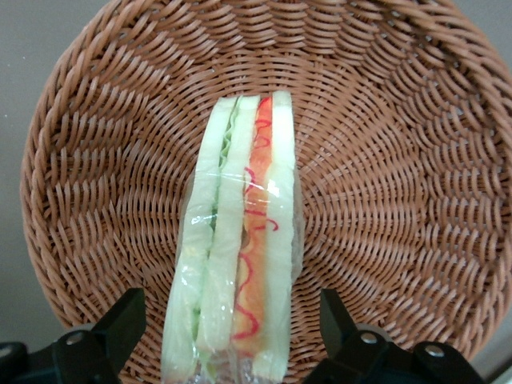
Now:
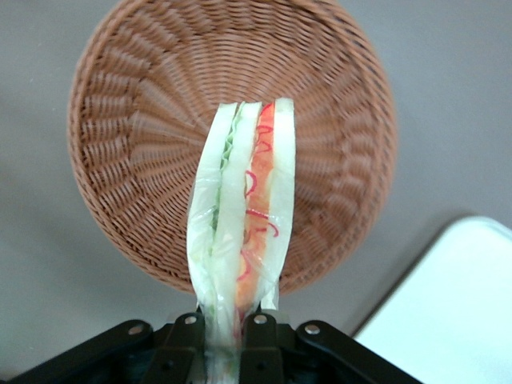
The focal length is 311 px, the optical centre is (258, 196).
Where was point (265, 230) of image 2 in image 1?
moved
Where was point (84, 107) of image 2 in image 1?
[58, 130]
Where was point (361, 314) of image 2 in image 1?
out of view
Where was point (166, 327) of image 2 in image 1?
on the gripper
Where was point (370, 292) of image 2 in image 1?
out of view
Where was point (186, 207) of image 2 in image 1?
hidden
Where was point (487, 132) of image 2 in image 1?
out of view
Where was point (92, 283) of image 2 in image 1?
hidden
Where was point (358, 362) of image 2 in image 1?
on the gripper
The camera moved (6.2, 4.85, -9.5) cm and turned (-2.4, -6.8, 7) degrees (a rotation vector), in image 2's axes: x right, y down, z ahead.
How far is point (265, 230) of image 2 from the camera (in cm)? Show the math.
Match in image 1: it moved, so can't triangulate
Estimated depth: about 15.8 cm
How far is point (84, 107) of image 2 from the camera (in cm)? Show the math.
Match in image 1: (58, 130)
Lens distortion: small
With the camera's turn undone = (58, 130) rotated by (2.4, 6.8, -7) degrees = (99, 142)
Parallax in y = 142 - 107 = 35 px
Pixels from centre = 142 - 196 = -54 px
Depth = (focal length * move down - pixels from centre * move ahead) / parallax = (311 * 4.85 - (-54) * (-9.5)) / 35 = (1508.35 - 513) / 35 = 995.35 / 35 = 28.4 cm
